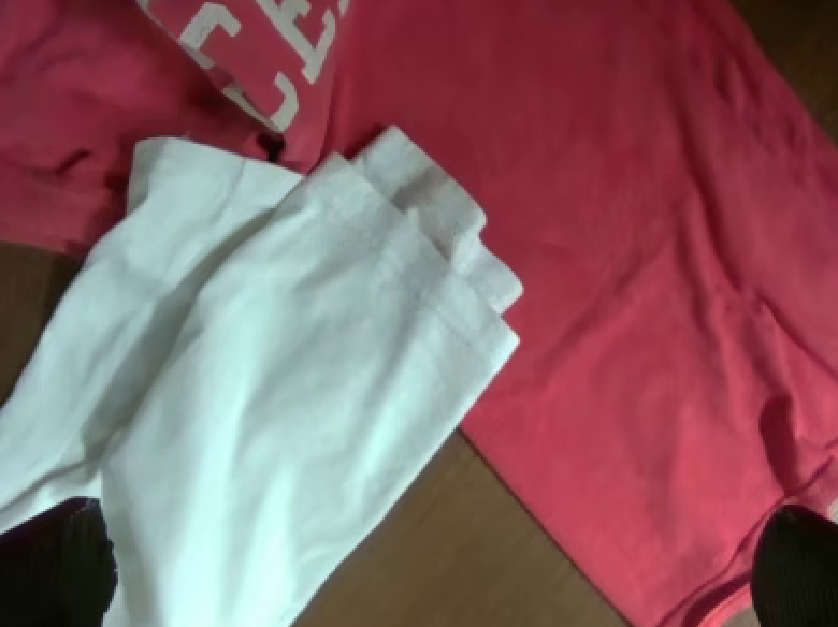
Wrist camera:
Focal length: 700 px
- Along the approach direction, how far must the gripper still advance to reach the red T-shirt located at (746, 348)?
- 9.2 inches
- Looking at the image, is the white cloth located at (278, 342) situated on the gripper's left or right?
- Left
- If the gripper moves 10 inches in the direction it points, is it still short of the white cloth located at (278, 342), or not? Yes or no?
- No
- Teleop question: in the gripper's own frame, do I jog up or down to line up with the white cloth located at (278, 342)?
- Down
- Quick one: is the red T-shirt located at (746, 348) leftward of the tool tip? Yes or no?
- No
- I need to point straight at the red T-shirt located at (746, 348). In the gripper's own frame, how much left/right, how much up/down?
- Right by 6.2 inches, down by 4.1 inches
